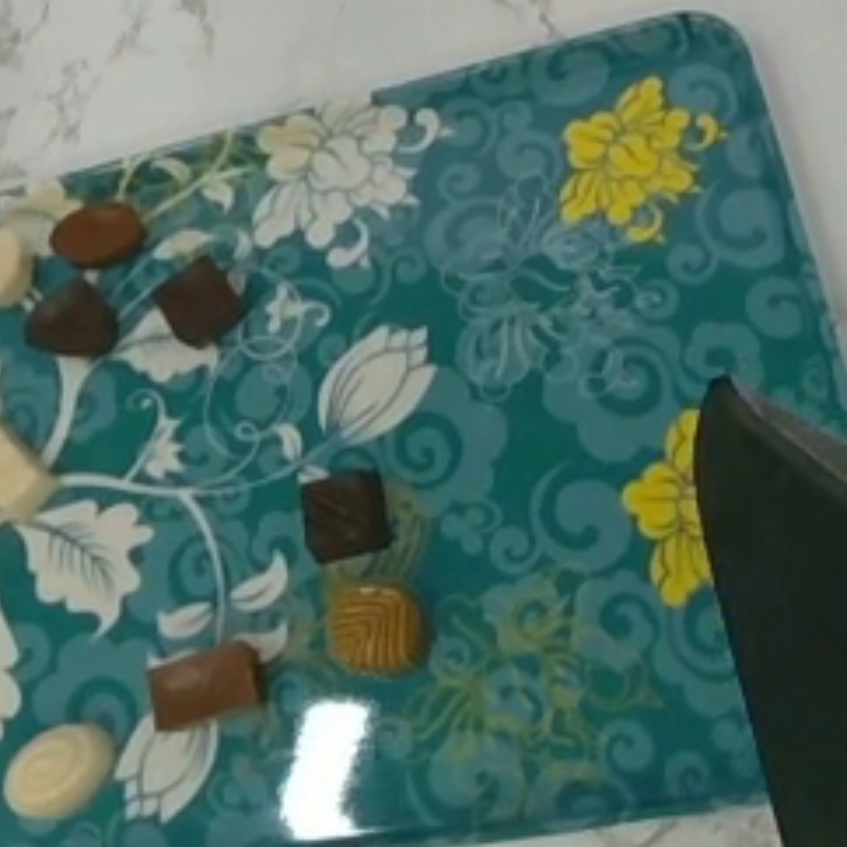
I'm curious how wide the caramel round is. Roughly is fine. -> 30 millimetres wide.
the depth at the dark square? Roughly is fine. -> Depth: 449 millimetres.
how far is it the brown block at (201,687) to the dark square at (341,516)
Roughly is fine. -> The distance is about 70 millimetres.
